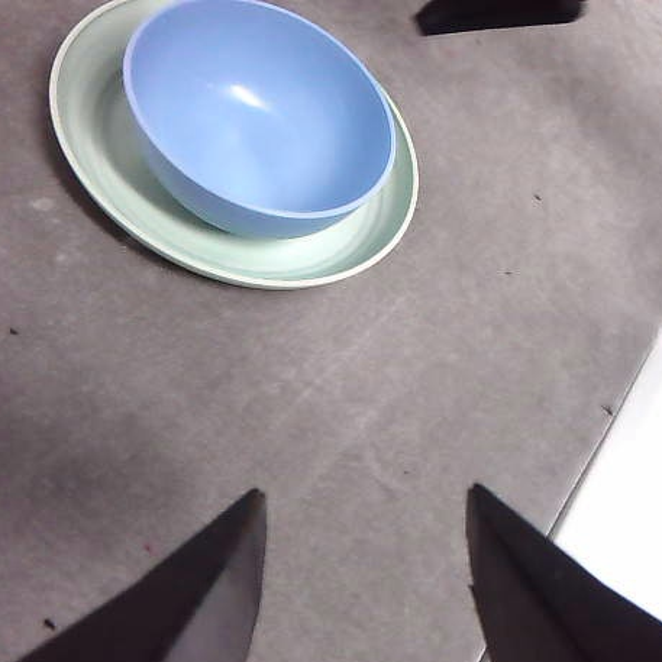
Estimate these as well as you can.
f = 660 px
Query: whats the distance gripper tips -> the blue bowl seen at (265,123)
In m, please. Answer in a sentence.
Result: The blue bowl seen at (265,123) is 0.320 m away.
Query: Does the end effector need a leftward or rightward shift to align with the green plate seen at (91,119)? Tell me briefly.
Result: Left for the green plate seen at (91,119).
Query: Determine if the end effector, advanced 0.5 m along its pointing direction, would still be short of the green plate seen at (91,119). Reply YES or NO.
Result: NO
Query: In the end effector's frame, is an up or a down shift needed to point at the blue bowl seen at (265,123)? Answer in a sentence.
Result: For pointing at the blue bowl seen at (265,123), the required vertical shift in the gripper frame is up.
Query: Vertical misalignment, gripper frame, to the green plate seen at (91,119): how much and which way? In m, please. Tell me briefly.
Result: Approximately 0.062 m up.
